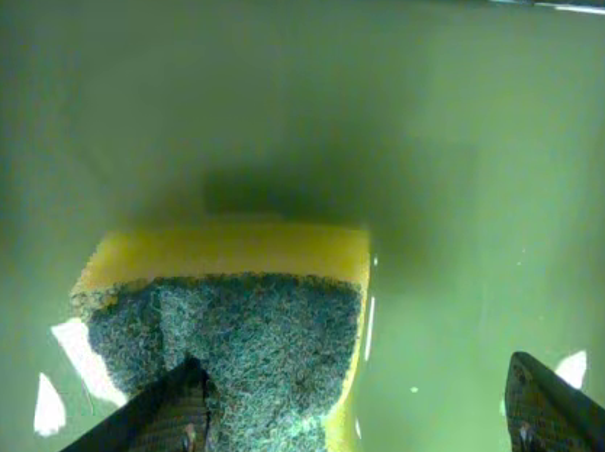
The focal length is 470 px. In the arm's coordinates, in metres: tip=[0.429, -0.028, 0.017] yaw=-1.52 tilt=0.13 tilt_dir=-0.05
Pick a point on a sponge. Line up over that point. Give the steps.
Sponge: pixel (237, 316)
Going straight down, the gripper lands at: (356, 380)
Error right in the image ≈ -0.022 m
Error up in the image ≈ 0.016 m
Image right, in the arm's axes = (cos(yaw), sin(yaw)) = (cos(-1.52), sin(-1.52)) = (0.051, -0.999)
Image up, in the arm's axes = (-sin(yaw), cos(yaw)) = (0.999, 0.051)
Move = error right × image right + error up × image up = -0.022 × (0.051, -0.999) + 0.016 × (0.999, 0.051) = (0.015, 0.023) m
New position = tip + move = (0.429, -0.028) + (0.015, 0.023) = (0.444, -0.005) m
Length of the move = √(0.015² + 0.023²) = 0.027 m
Already lined up (within 0.02 m)? 0.027 ≥ 0.02, so no
